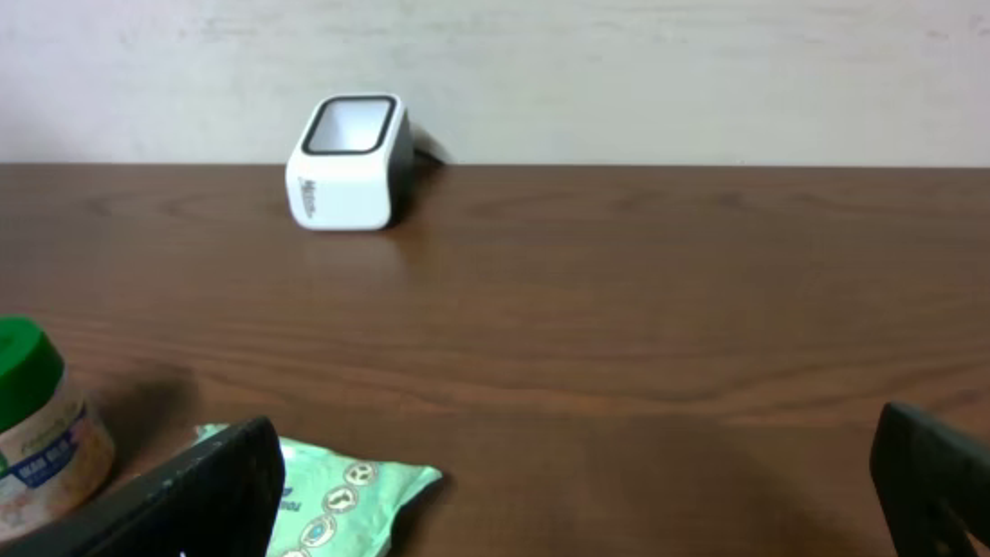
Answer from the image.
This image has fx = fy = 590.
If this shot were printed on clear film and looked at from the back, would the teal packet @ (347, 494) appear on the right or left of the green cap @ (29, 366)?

left

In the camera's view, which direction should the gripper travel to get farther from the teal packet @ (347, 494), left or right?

right

